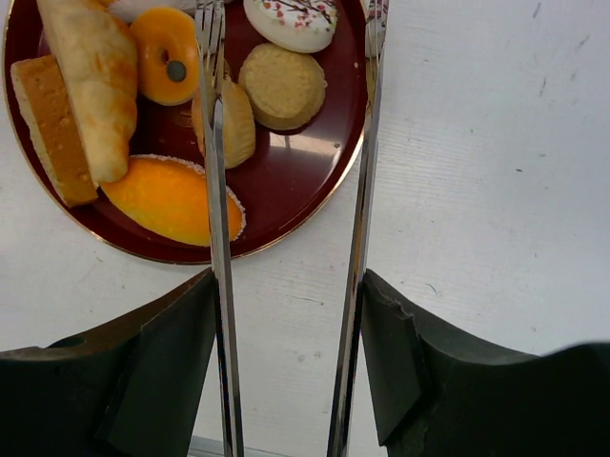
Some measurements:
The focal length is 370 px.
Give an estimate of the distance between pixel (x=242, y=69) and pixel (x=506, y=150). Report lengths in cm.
22.4 centimetres
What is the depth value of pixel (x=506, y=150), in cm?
30.9 centimetres
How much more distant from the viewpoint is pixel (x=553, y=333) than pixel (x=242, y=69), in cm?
4.5 centimetres
